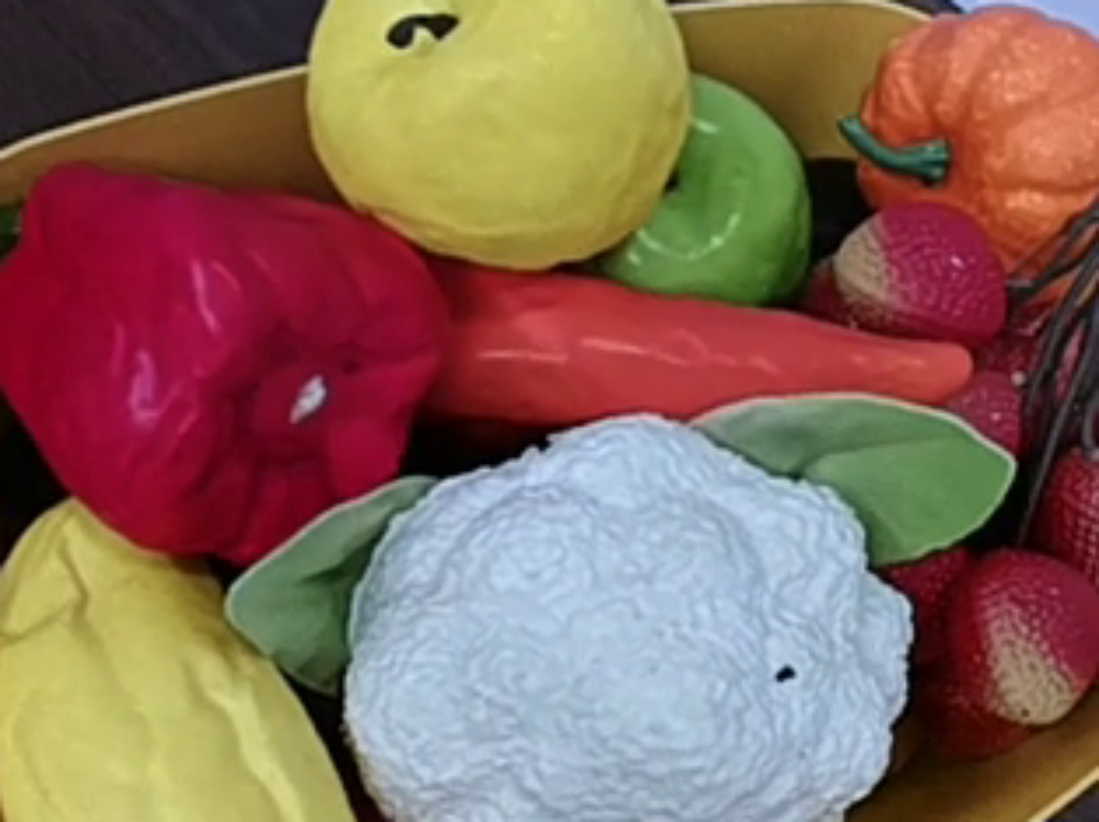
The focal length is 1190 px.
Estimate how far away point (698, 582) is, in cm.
19.9
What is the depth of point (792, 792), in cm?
19.4
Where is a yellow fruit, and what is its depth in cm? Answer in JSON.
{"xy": [498, 61], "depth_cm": 20.7}
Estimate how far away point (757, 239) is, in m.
0.276
